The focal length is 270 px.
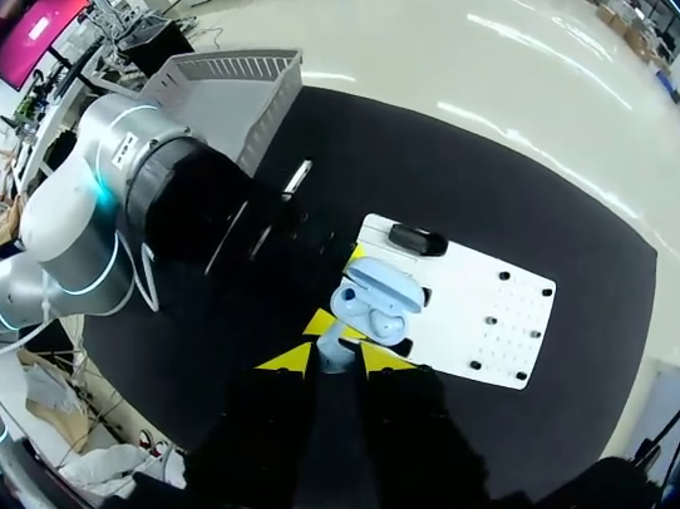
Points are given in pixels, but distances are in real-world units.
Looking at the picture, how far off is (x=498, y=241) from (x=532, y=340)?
14.9cm

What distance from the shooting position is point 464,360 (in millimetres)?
289

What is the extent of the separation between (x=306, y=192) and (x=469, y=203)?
223 millimetres

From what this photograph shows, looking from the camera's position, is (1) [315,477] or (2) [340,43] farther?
(2) [340,43]

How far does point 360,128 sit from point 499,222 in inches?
9.51

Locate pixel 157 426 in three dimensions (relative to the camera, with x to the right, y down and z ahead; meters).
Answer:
(-0.330, 0.312, 0.316)

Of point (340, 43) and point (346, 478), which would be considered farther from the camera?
point (340, 43)

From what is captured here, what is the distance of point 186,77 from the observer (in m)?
0.419

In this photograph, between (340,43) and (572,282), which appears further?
(340,43)

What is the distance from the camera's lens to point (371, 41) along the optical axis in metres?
1.346

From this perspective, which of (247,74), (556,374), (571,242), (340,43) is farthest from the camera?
(340,43)

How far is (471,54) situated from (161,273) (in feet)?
6.659

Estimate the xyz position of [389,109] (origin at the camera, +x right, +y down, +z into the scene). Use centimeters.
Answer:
(7.6, -22.4, 36.2)

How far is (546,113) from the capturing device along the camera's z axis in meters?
1.129

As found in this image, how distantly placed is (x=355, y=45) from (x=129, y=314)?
1849mm

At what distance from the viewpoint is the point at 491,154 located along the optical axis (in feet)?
1.094

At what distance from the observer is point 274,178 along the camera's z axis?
1.185ft

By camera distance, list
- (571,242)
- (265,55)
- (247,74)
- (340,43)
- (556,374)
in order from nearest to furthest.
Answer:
(556,374), (571,242), (265,55), (247,74), (340,43)

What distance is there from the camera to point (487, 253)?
312mm

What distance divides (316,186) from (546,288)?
35.4 cm

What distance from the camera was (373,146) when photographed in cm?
35.3

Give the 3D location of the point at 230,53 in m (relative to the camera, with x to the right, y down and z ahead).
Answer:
(-0.198, -0.358, 0.342)

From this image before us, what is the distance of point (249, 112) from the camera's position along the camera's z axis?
0.394 meters
